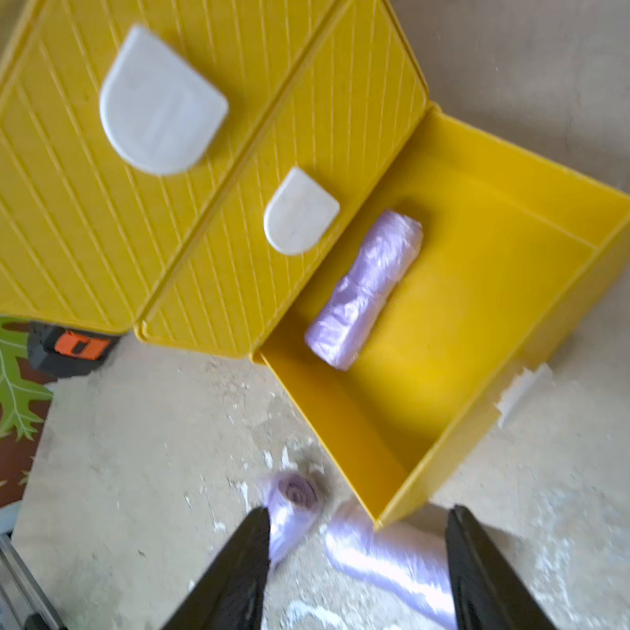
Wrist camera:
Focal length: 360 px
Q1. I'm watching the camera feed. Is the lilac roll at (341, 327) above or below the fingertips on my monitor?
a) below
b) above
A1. b) above

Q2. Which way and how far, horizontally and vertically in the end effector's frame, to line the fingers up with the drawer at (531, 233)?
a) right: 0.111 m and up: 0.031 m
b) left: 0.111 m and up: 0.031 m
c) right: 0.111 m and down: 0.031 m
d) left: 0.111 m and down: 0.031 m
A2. a) right: 0.111 m and up: 0.031 m

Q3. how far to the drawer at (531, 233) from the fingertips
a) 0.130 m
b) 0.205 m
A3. b) 0.205 m

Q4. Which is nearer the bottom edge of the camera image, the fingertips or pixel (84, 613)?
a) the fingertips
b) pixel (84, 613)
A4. b) pixel (84, 613)

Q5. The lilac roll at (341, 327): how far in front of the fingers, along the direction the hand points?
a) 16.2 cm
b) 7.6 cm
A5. a) 16.2 cm

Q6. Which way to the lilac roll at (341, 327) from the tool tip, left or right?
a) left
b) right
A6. a) left

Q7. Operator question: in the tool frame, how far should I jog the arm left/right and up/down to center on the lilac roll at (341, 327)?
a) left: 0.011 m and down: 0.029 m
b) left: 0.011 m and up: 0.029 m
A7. a) left: 0.011 m and down: 0.029 m

